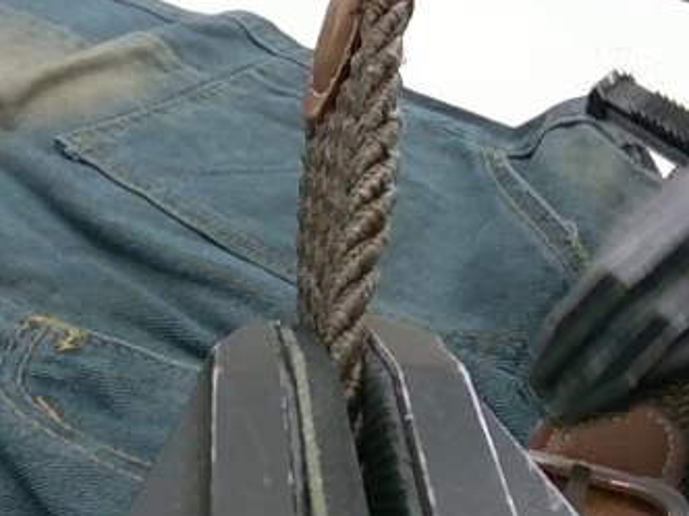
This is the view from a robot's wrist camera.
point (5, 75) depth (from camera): 34.1 cm
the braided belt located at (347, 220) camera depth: 8.1 cm
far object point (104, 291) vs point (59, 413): Point (104, 291)
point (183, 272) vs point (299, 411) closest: Point (299, 411)
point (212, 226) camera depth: 27.8 cm
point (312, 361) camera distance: 7.6 cm
